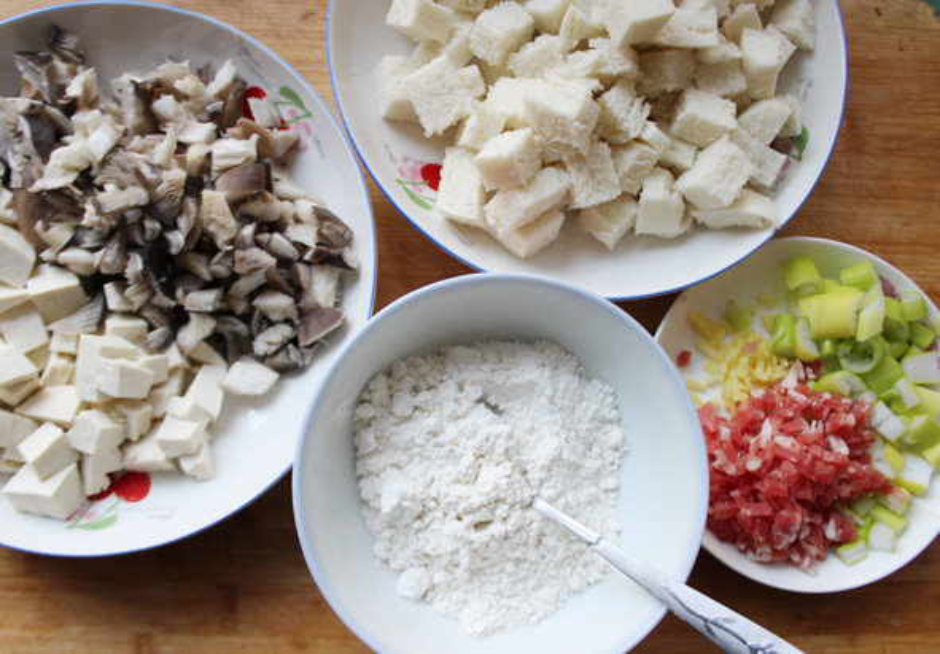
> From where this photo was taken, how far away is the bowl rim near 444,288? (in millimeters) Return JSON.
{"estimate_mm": 312}
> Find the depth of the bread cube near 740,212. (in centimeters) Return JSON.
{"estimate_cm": 34.7}
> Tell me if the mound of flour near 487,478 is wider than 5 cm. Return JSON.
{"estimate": true}
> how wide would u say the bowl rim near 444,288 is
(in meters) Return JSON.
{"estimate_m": 0.114}
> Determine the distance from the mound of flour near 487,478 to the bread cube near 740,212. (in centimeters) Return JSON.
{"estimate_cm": 12.2}
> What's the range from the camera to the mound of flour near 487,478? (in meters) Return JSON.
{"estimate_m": 0.308}
